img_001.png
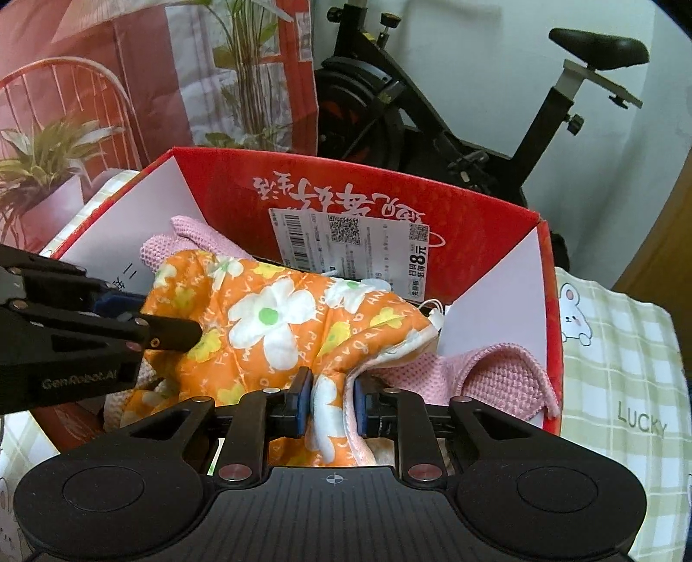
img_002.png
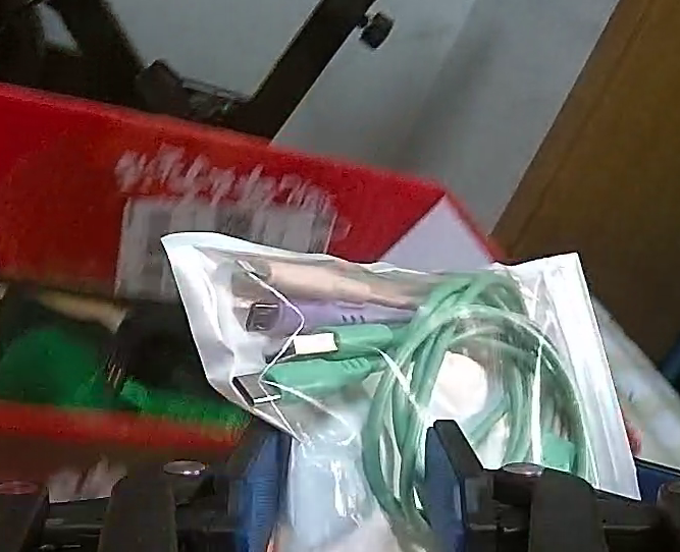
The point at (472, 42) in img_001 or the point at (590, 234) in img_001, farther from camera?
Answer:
The point at (590, 234) in img_001
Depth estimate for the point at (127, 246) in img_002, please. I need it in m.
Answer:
0.436 m
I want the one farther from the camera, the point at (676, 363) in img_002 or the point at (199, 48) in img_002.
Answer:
The point at (199, 48) in img_002
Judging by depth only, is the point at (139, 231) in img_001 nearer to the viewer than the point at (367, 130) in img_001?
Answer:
Yes
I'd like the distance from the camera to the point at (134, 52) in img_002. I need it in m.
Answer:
1.060 m
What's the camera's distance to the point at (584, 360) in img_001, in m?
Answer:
0.240 m
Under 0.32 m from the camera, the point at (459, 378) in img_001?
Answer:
Yes
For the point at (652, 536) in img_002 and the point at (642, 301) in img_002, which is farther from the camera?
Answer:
The point at (642, 301) in img_002
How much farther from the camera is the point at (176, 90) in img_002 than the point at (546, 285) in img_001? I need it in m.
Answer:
0.775 m
